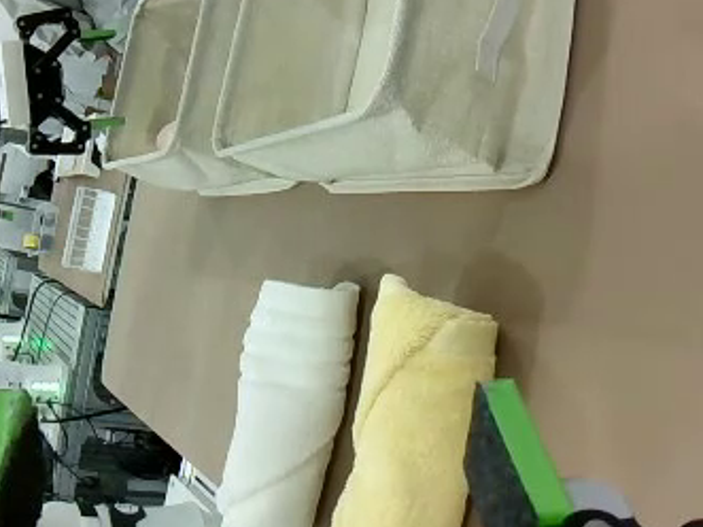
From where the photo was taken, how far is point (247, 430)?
581mm

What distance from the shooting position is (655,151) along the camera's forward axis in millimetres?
402

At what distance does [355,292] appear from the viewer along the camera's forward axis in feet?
1.965

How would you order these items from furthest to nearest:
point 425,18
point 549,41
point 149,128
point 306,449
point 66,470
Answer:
point 66,470, point 149,128, point 306,449, point 549,41, point 425,18

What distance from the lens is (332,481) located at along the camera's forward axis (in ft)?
1.969

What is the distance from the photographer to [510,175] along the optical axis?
0.468 meters

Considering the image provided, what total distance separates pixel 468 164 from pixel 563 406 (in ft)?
0.506

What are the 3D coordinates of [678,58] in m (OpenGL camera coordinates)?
(0.185, 0.110, -0.395)

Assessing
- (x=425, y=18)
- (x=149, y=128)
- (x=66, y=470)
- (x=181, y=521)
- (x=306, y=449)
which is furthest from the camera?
(x=66, y=470)

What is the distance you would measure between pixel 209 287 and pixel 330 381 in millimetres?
349

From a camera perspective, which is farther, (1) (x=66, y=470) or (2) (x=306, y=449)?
(1) (x=66, y=470)

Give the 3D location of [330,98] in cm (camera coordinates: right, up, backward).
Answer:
(-1.8, 14.7, -67.8)

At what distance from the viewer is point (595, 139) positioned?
1.450 ft

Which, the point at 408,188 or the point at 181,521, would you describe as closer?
the point at 408,188

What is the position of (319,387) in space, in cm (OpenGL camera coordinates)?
(-2.3, -9.4, -57.7)

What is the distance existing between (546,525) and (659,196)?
1.084ft

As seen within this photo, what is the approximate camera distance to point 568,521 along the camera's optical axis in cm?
10.3

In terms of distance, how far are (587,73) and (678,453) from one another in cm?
23.3

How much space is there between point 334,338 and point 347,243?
0.105 meters

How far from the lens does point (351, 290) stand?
0.595m

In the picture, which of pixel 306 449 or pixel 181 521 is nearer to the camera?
pixel 306 449

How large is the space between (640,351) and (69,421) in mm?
1886

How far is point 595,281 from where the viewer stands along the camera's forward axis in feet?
1.392
